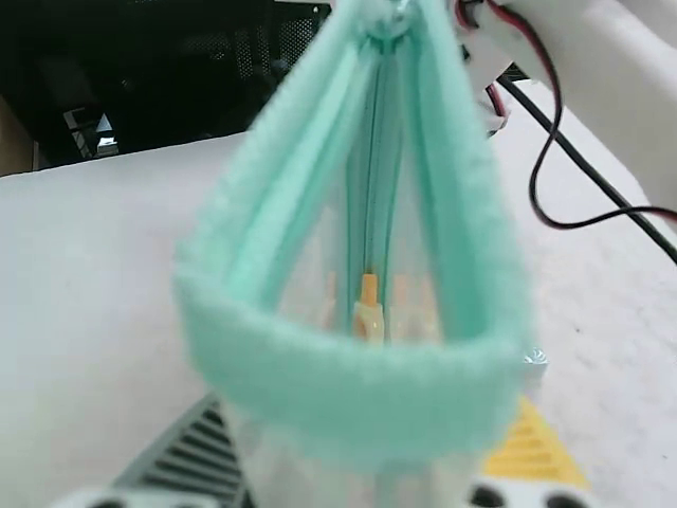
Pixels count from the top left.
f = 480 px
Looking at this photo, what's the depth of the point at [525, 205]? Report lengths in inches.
Roughly 15.3in.
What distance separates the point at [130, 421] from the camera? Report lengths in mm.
Maybe 265mm.
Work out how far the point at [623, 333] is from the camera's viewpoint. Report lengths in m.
Around 0.292m.
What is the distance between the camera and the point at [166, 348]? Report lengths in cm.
I'd say 29.9cm.
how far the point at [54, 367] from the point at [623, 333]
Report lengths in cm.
34.9cm or so.
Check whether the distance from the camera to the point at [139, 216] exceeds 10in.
Yes.
